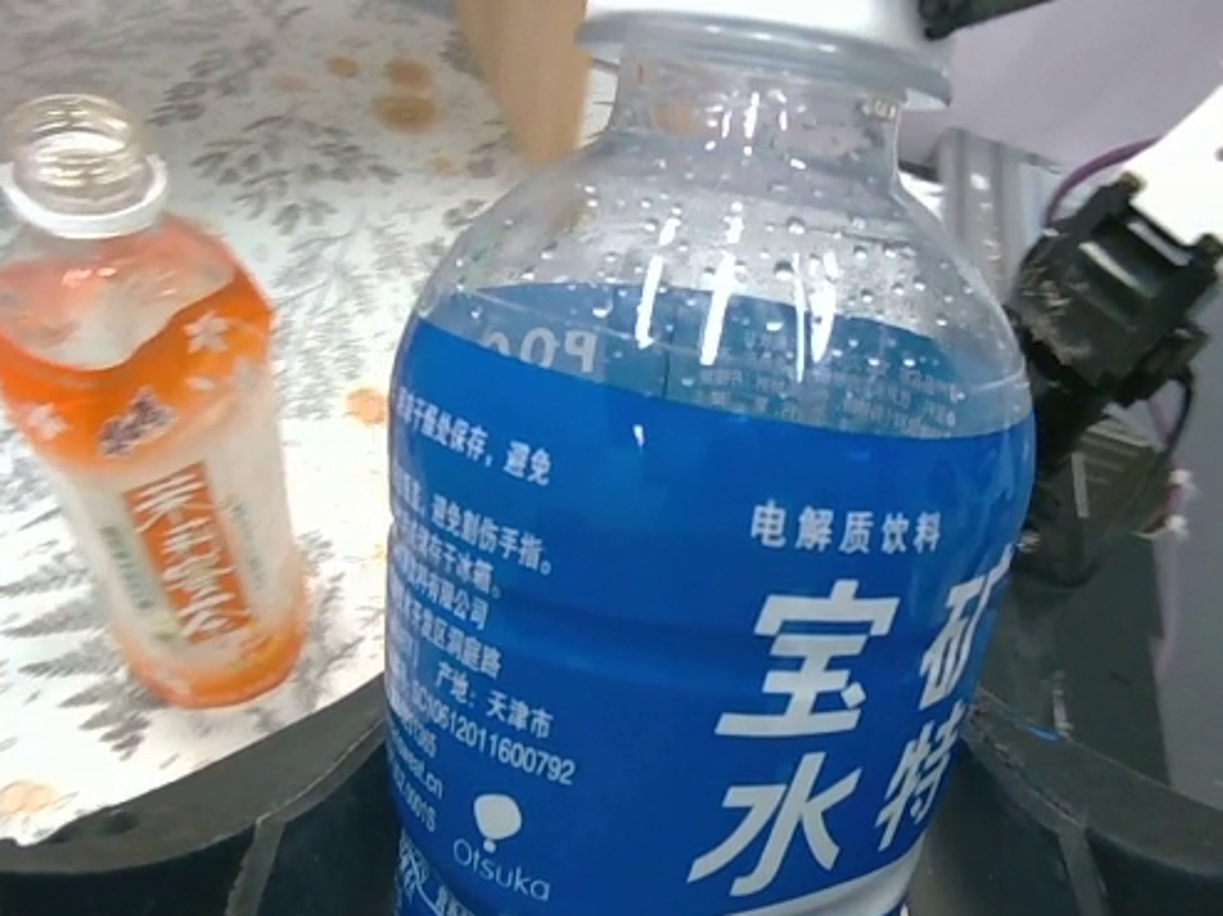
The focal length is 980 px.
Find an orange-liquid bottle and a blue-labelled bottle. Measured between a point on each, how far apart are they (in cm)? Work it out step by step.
Orange-liquid bottle: at (125, 326), depth ≈ 22.4 cm
Blue-labelled bottle: at (715, 410), depth ≈ 6.6 cm
Gap across the image ≈ 13.9 cm
Depth gap = 22.4 − 6.6 = 15.8 cm
Total distance = √(gap across the image² + depth gap²) = √(13.9² + 15.8²) = 21.0 cm
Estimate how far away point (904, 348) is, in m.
0.07
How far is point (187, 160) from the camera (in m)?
0.52
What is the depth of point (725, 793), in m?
0.08
